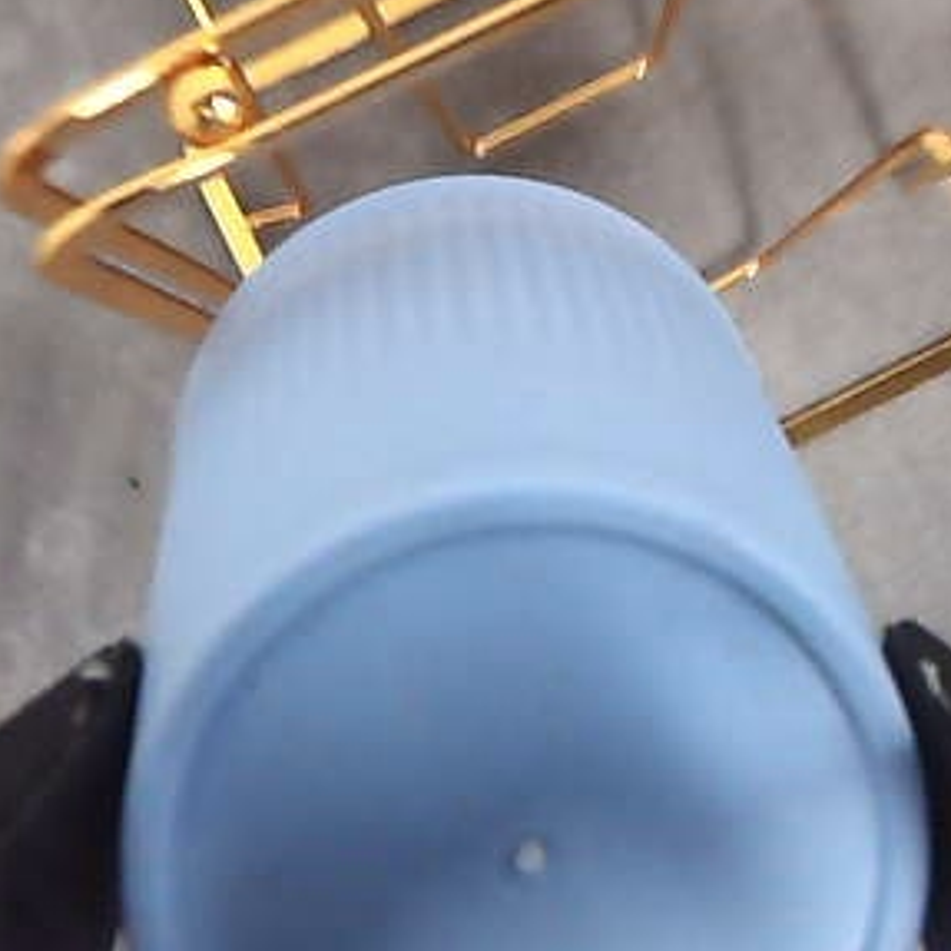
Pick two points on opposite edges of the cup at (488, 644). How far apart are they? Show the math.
Real size: about 5.1 cm
Endpoints: (150, 644), (873, 644)
Size in pixels = 873 - 150 = 723 px
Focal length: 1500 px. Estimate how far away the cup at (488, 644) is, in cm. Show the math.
Distance = focal length * real size / size in pixels = 1500 * 5.1 / 723 = 10.6 cm
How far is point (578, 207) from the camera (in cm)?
15.7
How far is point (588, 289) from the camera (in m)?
0.135
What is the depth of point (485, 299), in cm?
13.0
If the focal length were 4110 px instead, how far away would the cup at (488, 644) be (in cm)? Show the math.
Distance = focal length * real size / size in pixels = 4110 * 5.1 / 723 = 29.0 cm
